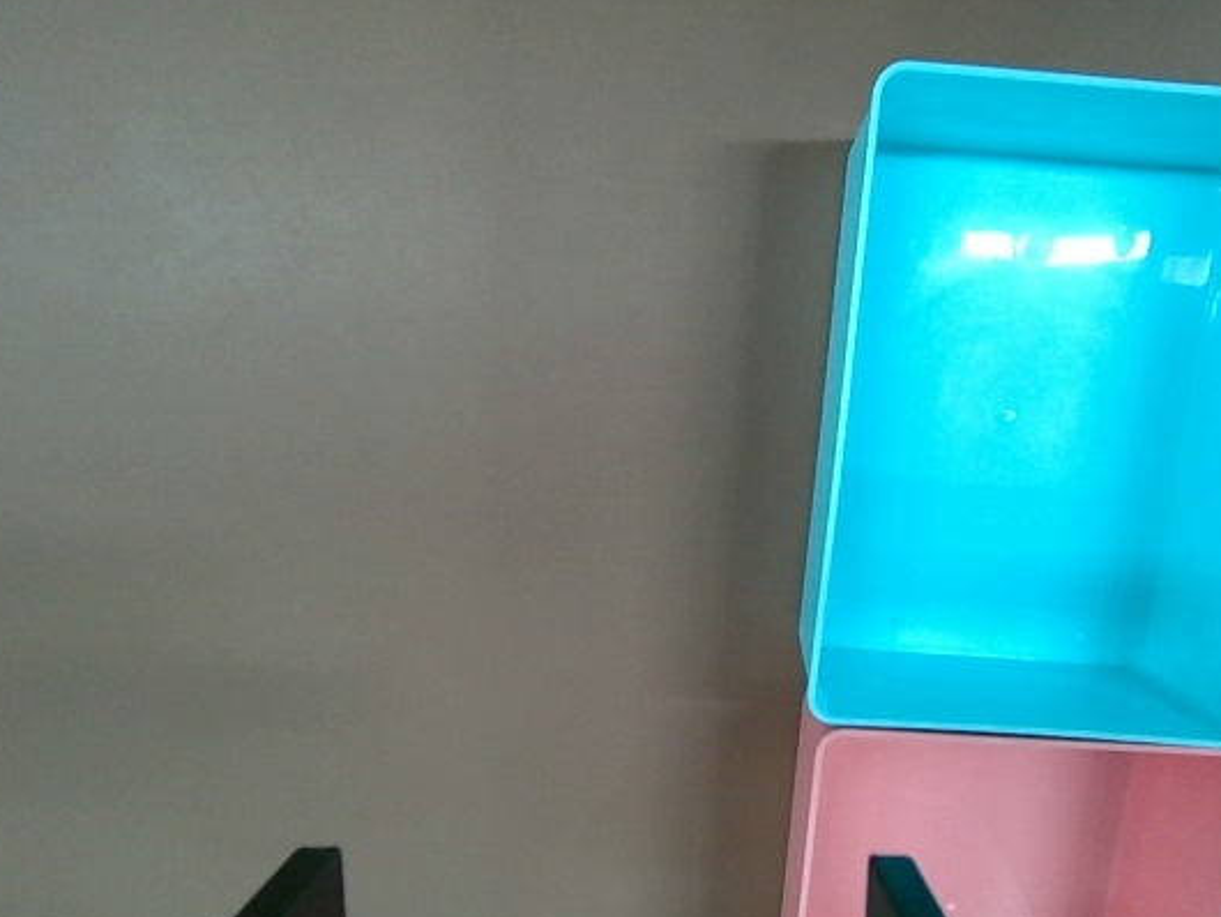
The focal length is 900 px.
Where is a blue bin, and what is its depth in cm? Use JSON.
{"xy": [1097, 279], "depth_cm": 51.4}
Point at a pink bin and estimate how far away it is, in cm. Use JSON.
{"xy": [1077, 860], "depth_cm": 58.6}
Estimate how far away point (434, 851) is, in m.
0.586
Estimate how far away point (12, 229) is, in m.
0.506
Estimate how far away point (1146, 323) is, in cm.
51.9
